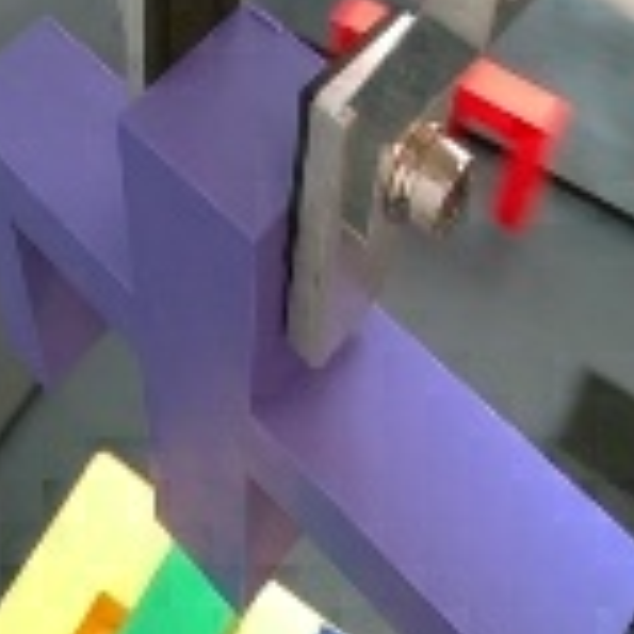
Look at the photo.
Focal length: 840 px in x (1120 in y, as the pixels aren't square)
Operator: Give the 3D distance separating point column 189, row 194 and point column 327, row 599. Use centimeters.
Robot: approximately 34.5 centimeters
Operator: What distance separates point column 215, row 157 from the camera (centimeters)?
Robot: approximately 13.3 centimeters
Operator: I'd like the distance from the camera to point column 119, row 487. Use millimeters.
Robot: approximately 405 millimeters
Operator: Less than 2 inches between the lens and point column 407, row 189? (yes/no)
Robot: no
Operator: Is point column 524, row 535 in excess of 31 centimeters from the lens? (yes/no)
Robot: no
